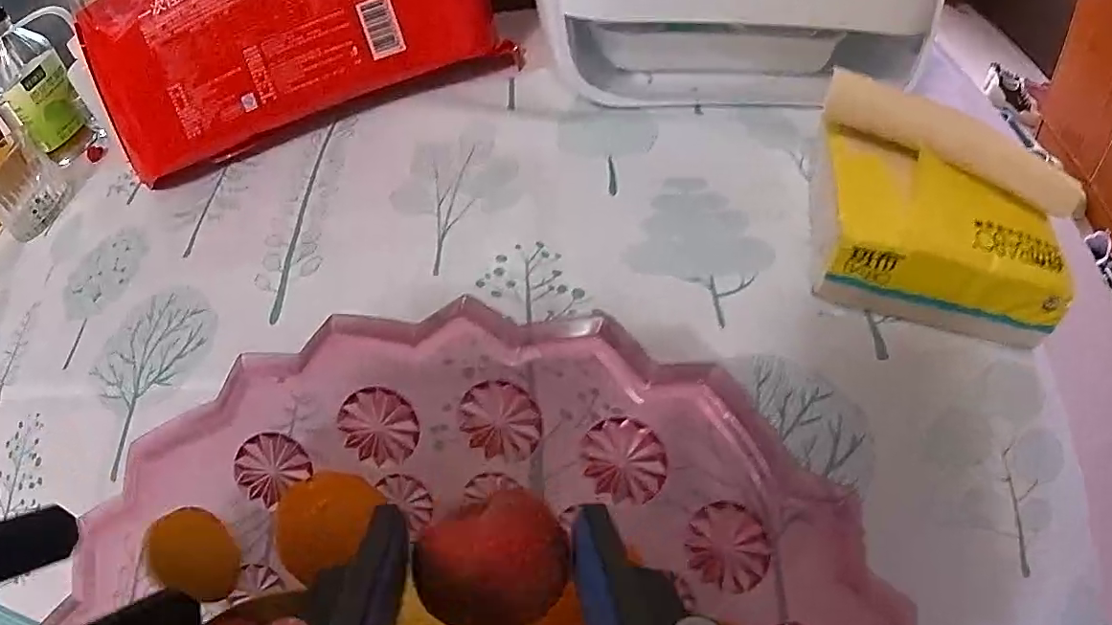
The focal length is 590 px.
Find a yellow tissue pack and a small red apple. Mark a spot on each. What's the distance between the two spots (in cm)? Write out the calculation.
Yellow tissue pack: pixel (915, 237), depth ≈ 19.2 cm
Small red apple: pixel (488, 570), depth ≈ 10.0 cm
Offset in the image plane ≈ 19.9 cm
Depth offset = 19.2 − 10.0 = 9.2 cm
Distance = √(offset in the image plane² + depth offset²) = √(19.9² + 9.2²) = 21.9 cm
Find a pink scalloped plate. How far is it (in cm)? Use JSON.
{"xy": [457, 406], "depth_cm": 19.7}
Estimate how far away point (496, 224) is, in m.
0.30
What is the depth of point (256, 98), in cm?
34.3
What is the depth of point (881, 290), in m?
0.22
